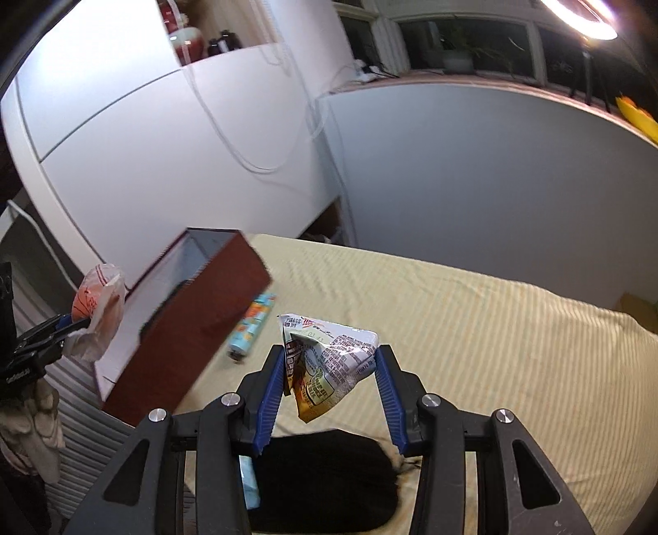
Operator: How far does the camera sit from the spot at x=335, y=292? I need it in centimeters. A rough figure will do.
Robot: 35 cm
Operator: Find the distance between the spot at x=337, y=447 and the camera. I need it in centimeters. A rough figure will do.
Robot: 19 cm
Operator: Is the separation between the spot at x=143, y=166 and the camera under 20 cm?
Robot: no
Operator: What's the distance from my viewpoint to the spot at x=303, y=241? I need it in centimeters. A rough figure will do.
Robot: 45 cm
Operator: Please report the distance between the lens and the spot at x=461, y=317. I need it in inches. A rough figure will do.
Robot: 11 in
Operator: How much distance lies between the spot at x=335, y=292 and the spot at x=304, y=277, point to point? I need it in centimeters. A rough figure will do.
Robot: 6 cm
